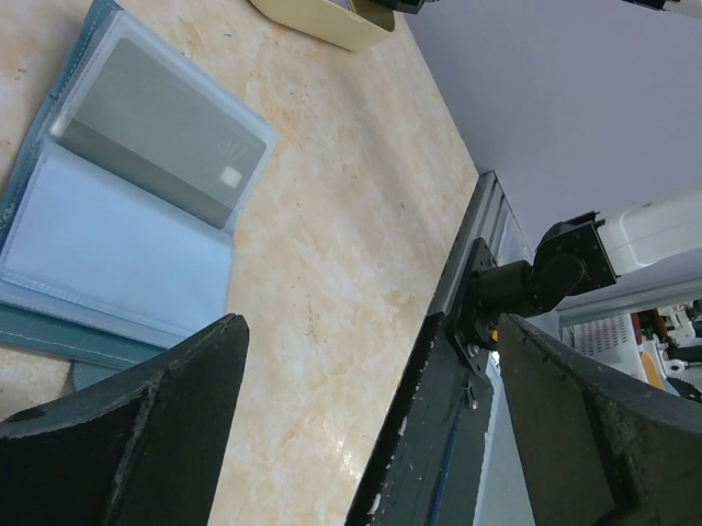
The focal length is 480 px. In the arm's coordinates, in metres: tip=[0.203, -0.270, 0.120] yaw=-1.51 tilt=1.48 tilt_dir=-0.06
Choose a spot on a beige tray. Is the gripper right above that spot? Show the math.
Beige tray: pixel (350, 30)
Going straight down, the gripper lands at: (172, 389)
Gap right in the image ≈ 0.070 m
Gap up in the image ≈ 0.322 m
Image right, in the arm's axes = (cos(yaw), sin(yaw)) = (cos(-1.51), sin(-1.51)) = (0.061, -0.998)
Image up, in the arm's axes = (-sin(yaw), cos(yaw)) = (0.998, 0.061)
Move = gap right × image right + gap up × image up = 0.070 × (0.061, -0.998) + 0.322 × (0.998, 0.061) = (0.326, -0.050) m
Target = tip + move = (0.203, -0.270) + (0.326, -0.050) = (0.529, -0.320) m
Length of the move = √(0.326² + (-0.050)²) = 0.330 m
Lined up (within 0.02 m)? 0.330 ≥ 0.02, so no
